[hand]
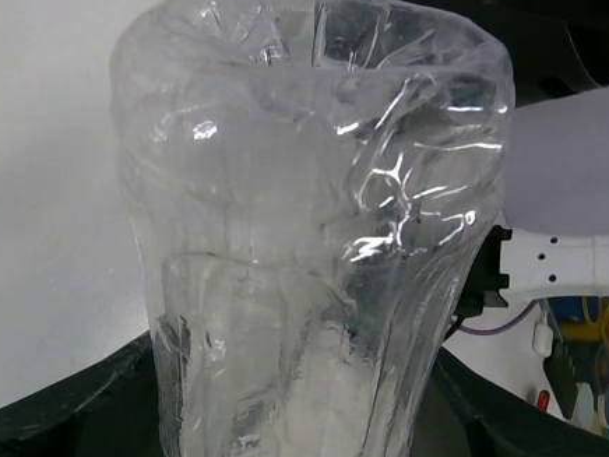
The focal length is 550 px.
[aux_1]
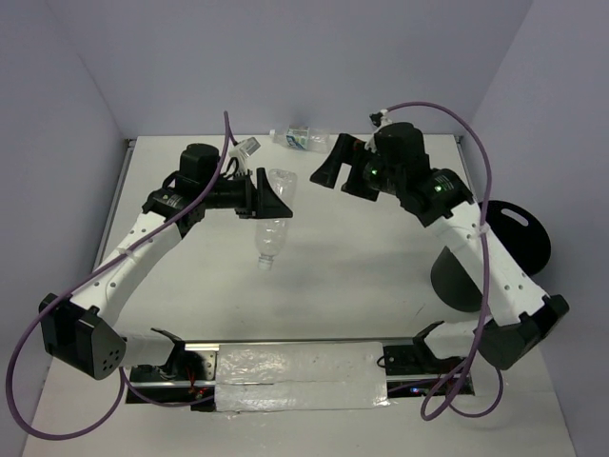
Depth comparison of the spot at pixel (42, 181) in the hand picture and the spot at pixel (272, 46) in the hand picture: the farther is the spot at pixel (42, 181) in the hand picture.
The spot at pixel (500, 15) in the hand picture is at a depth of 441 mm.
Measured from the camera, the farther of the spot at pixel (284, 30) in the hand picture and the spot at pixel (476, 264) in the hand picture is the spot at pixel (476, 264) in the hand picture.
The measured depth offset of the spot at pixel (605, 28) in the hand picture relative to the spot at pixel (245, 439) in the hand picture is 123 mm.
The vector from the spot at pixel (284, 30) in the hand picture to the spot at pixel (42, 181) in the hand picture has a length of 301 mm.
